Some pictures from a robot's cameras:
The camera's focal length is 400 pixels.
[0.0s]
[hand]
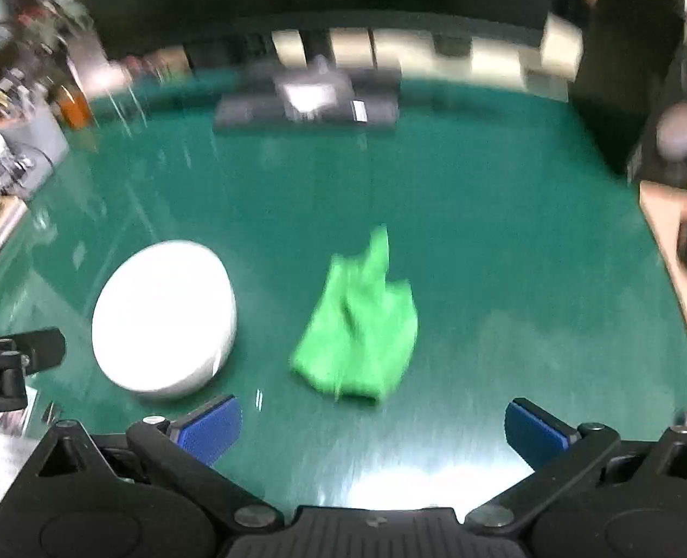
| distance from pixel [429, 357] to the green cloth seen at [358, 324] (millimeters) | 55 |
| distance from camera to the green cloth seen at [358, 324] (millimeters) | 268 |
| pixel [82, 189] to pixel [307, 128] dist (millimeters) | 284 |
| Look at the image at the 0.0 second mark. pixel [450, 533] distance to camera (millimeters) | 50 |
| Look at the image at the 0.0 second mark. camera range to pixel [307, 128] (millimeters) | 428 |
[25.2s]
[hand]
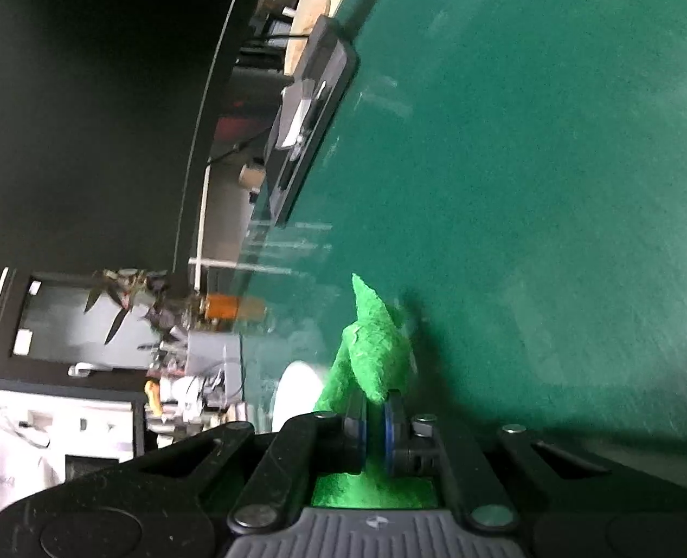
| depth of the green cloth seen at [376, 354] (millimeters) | 144 |
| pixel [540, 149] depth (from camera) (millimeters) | 140 |
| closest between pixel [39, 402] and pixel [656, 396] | pixel [656, 396] |
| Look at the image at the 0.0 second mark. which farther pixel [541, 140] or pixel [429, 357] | pixel [541, 140] |
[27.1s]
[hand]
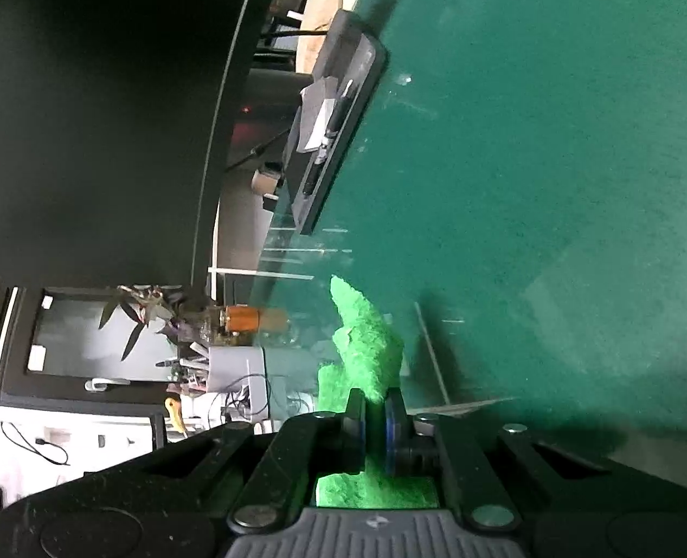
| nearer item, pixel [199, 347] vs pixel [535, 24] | pixel [535, 24] |
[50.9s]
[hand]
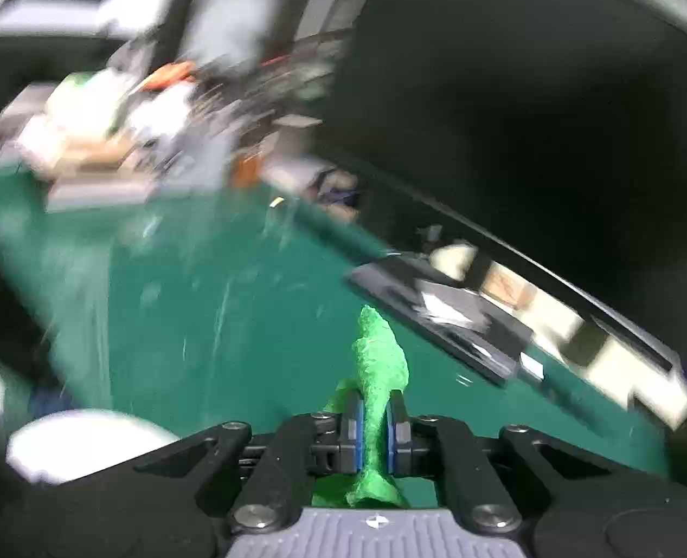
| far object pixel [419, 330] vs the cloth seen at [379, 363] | pixel [419, 330] |
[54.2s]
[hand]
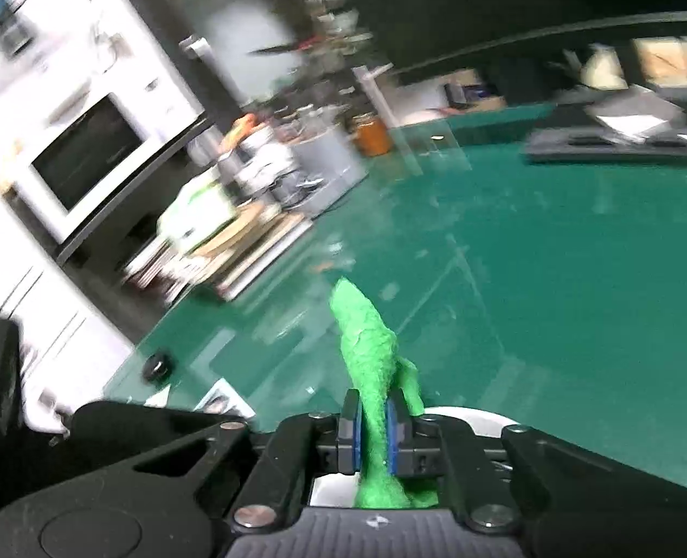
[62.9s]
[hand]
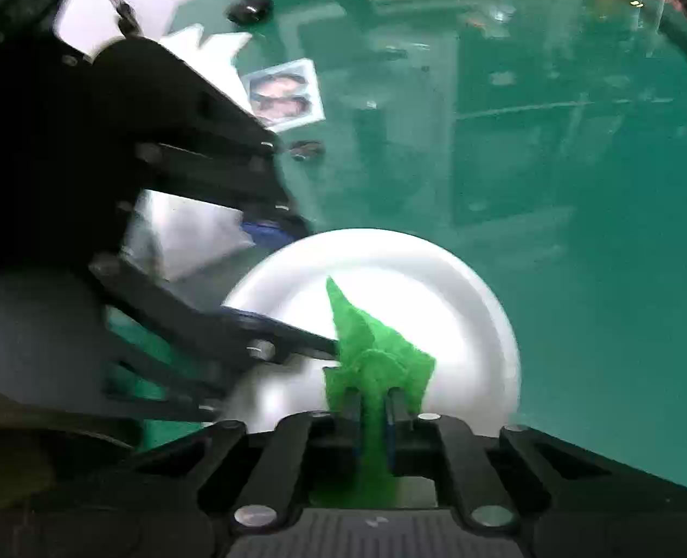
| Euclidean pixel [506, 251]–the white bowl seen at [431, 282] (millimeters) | 81 |
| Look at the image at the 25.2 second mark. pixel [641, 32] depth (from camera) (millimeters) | 93 |
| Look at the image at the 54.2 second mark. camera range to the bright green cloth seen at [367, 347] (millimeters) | 154 |
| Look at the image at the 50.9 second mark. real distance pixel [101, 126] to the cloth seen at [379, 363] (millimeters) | 501 |
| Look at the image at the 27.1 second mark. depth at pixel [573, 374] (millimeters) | 128 |
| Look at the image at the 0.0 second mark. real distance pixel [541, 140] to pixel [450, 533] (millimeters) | 466 |
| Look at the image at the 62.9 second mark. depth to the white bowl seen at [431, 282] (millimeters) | 144 |
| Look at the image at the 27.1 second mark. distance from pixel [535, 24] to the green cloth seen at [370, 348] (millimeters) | 169 |
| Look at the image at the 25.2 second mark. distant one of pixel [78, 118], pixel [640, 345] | pixel [78, 118] |
